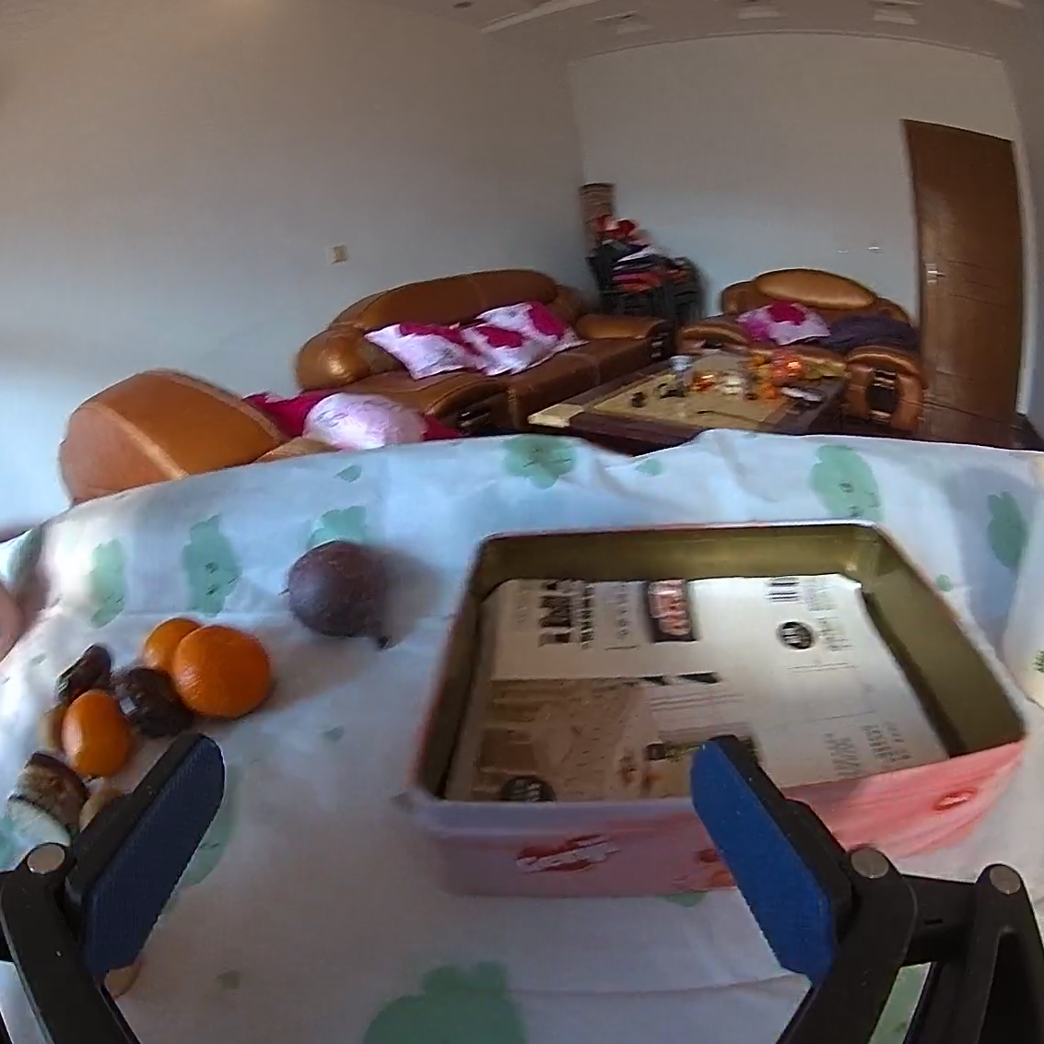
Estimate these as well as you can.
Prompt: Looking at this image, is the purple fruit at pixel (338,583) placed to the right or the left of the pink tin box at pixel (528,850)?
Response: left

Prompt: Does moving the purple fruit at pixel (338,583) to where the pink tin box at pixel (528,850) is mean moving it farther from the camera or closer to the camera?
Response: closer

Prompt: in the photo, does the pink tin box at pixel (528,850) have to go down or up to get to the purple fruit at pixel (338,583)?
Response: up

Prompt: Is the purple fruit at pixel (338,583) narrow enough to grasp if the fingers open to 0.022 meters?
Response: no

